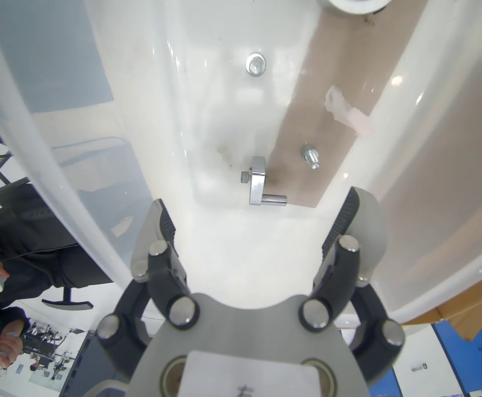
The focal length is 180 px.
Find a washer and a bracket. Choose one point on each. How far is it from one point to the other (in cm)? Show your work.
Washer: pixel (255, 64), depth ≈ 11.2 cm
Bracket: pixel (258, 180), depth ≈ 14.5 cm
Offset in the image plane ≈ 7.2 cm
Depth offset = 14.5 − 11.2 = 3.3 cm
Straight-line distance = √(offset in the image plane² + depth offset²) = √(7.2² + 3.3²) = 7.9 cm
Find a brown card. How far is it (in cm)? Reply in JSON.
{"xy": [324, 75], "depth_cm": 11.6}
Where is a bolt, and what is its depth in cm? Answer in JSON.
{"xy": [310, 156], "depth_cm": 14.3}
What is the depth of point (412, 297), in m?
0.120
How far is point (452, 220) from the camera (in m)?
0.106
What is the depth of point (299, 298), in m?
0.062
